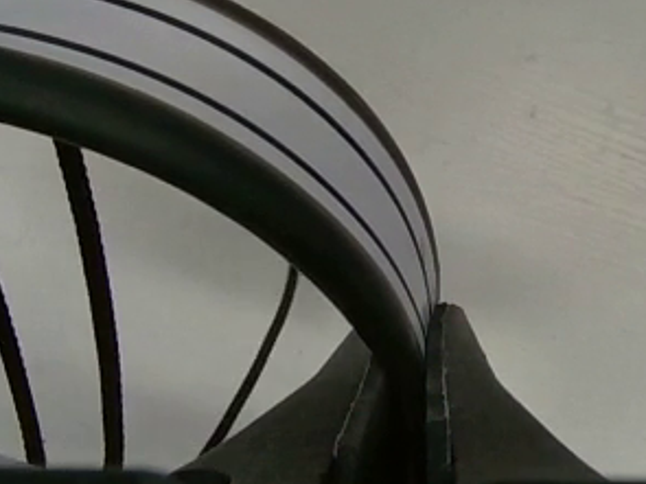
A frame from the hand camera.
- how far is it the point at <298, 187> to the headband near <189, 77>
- 1.9cm
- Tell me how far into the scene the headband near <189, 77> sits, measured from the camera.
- 10.8cm
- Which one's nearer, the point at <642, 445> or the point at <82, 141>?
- The point at <82, 141>
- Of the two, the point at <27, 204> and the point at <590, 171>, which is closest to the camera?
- The point at <590, 171>
